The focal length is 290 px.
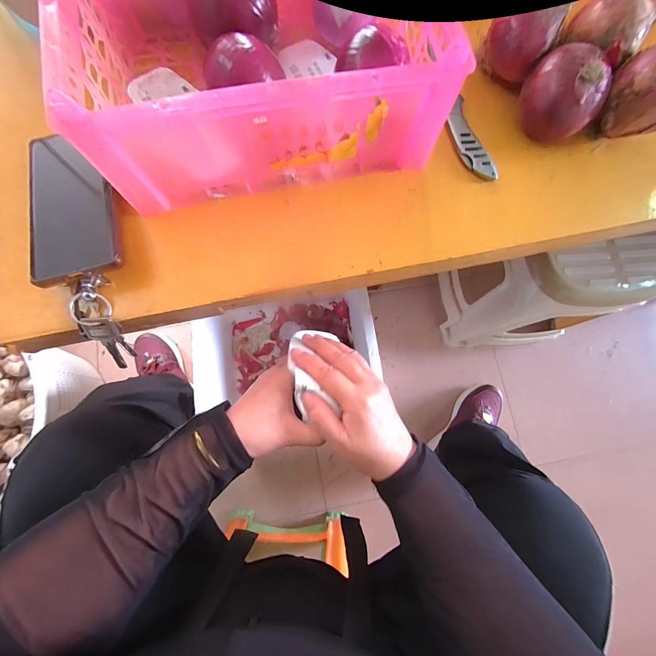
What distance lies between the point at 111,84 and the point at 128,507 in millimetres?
359

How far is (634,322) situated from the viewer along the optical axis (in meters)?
0.812

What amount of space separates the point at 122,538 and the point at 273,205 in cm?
30.8

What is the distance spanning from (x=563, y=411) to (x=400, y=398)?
1.490ft

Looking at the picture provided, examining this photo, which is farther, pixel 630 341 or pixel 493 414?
pixel 630 341

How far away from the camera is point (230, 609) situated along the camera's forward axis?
272mm

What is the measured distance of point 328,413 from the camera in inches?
10.44

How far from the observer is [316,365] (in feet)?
0.924

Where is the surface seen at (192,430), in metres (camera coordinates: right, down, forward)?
(-0.121, 0.091, 0.262)

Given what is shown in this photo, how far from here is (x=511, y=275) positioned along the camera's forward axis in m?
0.522

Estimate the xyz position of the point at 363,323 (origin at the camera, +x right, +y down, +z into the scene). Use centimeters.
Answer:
(6.8, -0.9, 56.0)

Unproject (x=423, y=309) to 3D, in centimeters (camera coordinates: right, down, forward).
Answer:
(25.1, -4.8, 77.3)

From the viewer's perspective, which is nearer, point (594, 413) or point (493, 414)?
point (493, 414)

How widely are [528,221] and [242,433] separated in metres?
0.350

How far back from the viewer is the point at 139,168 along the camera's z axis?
239mm

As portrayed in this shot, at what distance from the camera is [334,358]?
29.0 cm

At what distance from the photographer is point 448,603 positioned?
236mm

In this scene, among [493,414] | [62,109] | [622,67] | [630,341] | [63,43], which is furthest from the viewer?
[630,341]

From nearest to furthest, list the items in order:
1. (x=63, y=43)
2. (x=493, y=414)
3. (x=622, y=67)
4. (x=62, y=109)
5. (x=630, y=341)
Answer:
(x=62, y=109) → (x=63, y=43) → (x=622, y=67) → (x=493, y=414) → (x=630, y=341)

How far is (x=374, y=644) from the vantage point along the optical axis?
0.858 ft

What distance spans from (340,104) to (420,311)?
608 mm

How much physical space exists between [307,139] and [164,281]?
0.592 ft

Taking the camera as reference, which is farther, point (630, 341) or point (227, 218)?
point (630, 341)
